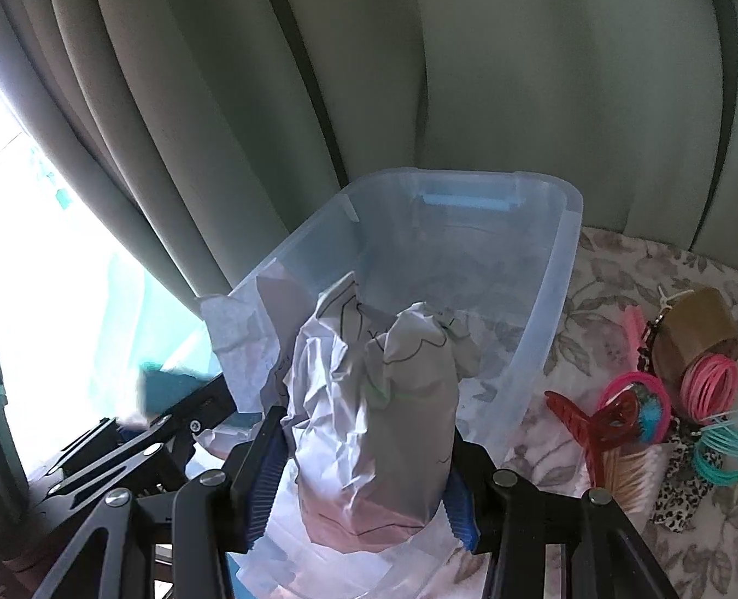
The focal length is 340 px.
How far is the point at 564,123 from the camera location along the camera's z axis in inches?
9.26

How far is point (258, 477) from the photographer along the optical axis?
76 millimetres

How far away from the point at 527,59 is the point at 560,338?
240 millimetres

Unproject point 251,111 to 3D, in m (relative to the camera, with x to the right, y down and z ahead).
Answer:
(-0.110, -0.183, 0.276)

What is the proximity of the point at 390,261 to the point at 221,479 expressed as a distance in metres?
0.26

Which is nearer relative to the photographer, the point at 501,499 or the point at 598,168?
the point at 501,499

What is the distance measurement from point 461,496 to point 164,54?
13.55 inches

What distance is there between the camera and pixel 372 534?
0.08 meters

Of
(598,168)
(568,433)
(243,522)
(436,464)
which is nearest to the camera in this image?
(243,522)

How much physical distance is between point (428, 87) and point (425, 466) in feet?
1.01

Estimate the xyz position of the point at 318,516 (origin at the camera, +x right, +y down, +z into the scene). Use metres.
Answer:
(-0.015, 0.066, 0.086)

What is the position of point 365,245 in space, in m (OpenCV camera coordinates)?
(-0.002, -0.048, 0.300)

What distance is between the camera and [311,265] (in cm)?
27.4

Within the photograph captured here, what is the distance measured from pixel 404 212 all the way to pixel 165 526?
26.1cm

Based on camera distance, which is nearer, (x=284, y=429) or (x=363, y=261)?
(x=284, y=429)

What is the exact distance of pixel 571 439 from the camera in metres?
0.20

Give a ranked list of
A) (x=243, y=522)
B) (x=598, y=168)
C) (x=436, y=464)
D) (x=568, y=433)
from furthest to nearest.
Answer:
(x=598, y=168) → (x=568, y=433) → (x=436, y=464) → (x=243, y=522)

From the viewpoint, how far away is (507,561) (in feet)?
0.15

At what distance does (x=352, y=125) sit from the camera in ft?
1.09

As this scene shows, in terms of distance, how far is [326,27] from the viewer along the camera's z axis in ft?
0.79

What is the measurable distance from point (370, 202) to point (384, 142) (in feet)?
0.36

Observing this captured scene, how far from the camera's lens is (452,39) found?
0.22 meters

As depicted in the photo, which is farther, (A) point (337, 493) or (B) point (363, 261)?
(B) point (363, 261)
